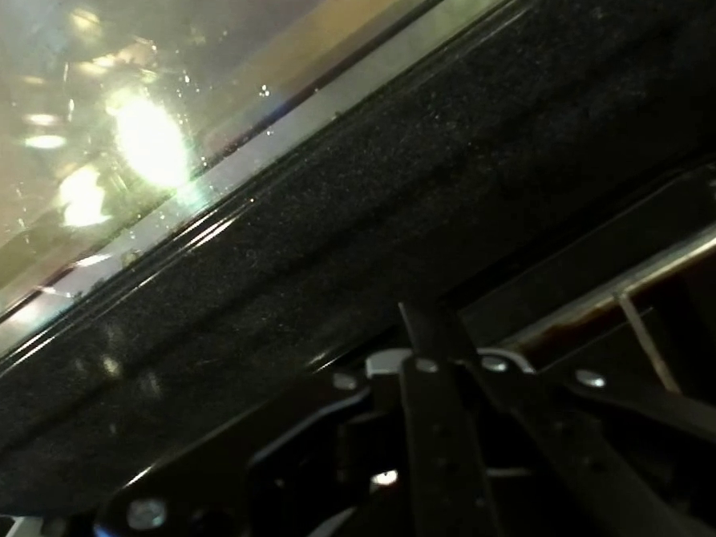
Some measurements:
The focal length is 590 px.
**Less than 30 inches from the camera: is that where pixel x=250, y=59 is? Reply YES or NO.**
YES

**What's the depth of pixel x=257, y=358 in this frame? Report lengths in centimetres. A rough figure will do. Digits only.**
39

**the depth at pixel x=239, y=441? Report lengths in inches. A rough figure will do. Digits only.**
4

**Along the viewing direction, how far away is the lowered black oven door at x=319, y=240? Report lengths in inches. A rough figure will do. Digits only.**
12

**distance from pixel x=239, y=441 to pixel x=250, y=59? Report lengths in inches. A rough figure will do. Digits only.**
9

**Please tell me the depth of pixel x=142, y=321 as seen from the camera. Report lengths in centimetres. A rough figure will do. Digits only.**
31

